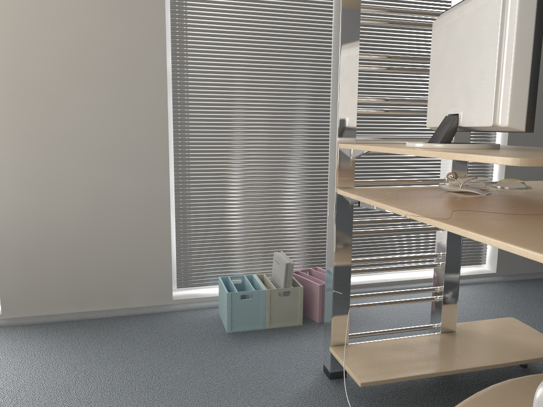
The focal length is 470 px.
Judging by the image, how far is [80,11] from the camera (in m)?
2.13

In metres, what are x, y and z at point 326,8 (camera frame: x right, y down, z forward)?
(0.29, -1.03, 2.49)

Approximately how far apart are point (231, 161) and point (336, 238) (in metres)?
0.98

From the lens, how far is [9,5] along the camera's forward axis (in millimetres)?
2053

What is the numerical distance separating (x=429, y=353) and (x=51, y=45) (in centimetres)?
205

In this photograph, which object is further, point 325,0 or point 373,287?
point 373,287

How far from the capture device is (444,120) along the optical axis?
52.3 inches

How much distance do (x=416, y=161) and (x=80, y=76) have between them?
1870 mm

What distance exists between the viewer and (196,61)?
7.77 ft

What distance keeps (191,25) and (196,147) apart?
1.96 feet

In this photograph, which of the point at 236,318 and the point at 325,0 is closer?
the point at 236,318

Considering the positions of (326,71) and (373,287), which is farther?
(373,287)

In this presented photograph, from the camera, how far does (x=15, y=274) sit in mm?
2228

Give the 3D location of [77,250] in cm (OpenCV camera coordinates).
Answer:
(-94, 23, 228)

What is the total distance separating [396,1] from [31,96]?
194cm

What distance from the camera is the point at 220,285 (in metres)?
2.31

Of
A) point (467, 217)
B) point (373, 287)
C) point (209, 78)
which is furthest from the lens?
point (373, 287)

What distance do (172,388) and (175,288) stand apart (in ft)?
3.00

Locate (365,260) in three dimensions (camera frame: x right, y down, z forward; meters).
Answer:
(0.35, 0.22, 1.77)

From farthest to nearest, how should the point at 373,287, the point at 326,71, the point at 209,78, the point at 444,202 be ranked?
the point at 373,287 > the point at 326,71 > the point at 209,78 > the point at 444,202

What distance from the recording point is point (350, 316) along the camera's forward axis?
2388mm

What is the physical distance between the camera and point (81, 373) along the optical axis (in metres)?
1.81

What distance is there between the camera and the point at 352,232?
1704 millimetres
